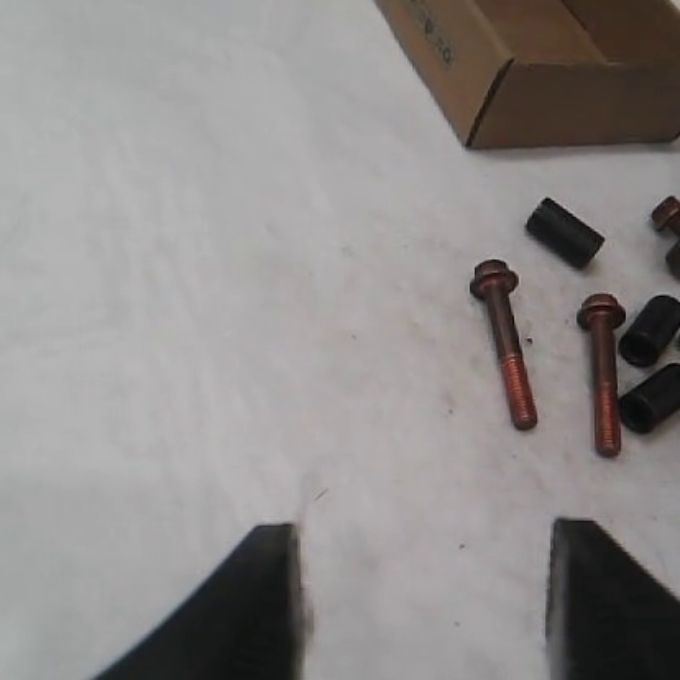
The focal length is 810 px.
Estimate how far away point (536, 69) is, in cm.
36.7
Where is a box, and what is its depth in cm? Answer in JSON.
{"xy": [583, 99], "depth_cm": 40.5}
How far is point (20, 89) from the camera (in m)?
0.311
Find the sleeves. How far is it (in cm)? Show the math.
Pixel: (651, 329)
Endpoints: (634, 318), (670, 344)
Size in pixels = √((670 − 634)² + (344 − 318)²) = 44 px
Real size ≈ 1.8 cm
Depth = focal length × real size / size in pixels = 810 × 1.8 / 44 = 33.1 cm
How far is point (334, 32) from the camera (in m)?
0.411
